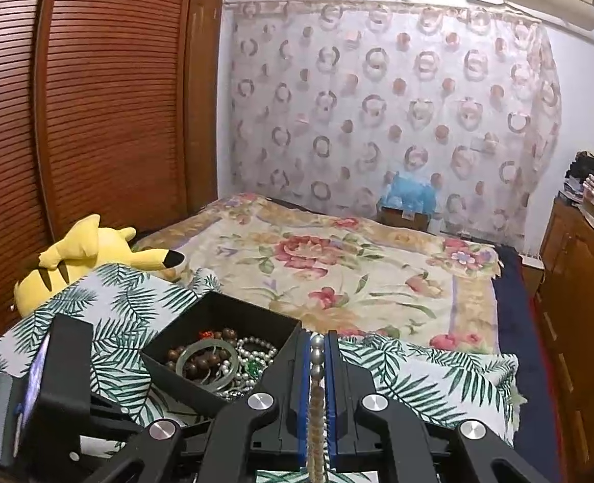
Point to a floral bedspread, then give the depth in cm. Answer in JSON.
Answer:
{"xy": [344, 266], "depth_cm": 112.1}

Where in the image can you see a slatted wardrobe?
(38, 123)

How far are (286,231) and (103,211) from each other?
0.782 m

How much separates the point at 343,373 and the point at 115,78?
50.79 inches

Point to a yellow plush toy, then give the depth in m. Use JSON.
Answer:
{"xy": [79, 256], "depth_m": 0.697}

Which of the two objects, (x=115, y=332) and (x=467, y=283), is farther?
(x=467, y=283)

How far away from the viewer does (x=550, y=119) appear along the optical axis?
135.1 centimetres

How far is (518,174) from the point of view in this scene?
1.573m

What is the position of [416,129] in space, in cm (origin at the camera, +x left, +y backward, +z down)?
(-74.4, -180.6, -72.1)

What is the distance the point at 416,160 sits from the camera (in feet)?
6.170

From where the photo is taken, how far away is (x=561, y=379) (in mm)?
1017

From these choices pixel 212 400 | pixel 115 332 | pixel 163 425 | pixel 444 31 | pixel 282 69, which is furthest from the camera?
pixel 282 69

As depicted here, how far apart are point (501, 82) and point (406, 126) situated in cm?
70.0

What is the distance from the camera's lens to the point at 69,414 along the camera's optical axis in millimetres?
104

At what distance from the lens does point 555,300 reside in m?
1.321

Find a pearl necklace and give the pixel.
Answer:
(314, 429)

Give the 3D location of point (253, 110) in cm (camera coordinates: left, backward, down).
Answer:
(32.8, -218.4, -97.2)

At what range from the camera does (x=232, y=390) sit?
289mm

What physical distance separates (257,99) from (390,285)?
1.744m

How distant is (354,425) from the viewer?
6.9cm

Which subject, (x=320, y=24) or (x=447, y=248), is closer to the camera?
(x=447, y=248)
